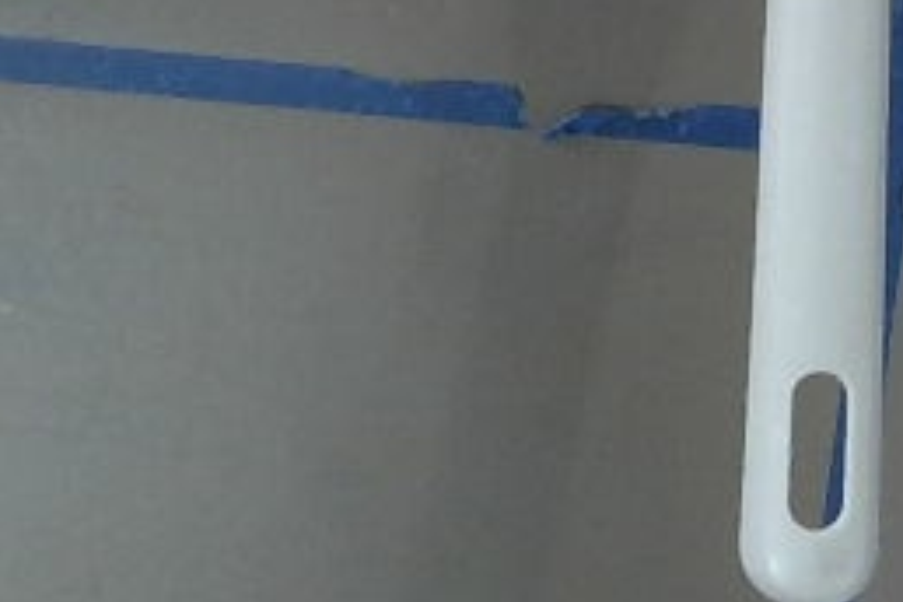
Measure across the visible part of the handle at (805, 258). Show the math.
Actual size ≈ 2.3 cm
Edge pixels: (756, 257), (882, 262)
Size in pixels = √((882 - 756)² + (262 - 257)²) = 126 px
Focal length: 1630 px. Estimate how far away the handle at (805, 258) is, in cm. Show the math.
Distance from the camera = focal length · actual size / size in pixels = 1630 · 2.3 / 126 = 29.8 cm
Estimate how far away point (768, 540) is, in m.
0.287
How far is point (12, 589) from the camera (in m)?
0.379
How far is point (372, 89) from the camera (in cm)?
35.9
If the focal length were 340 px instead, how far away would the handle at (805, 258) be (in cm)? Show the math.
Distance from the camera = focal length · actual size / size in pixels = 340 · 2.3 / 126 = 6.2 cm
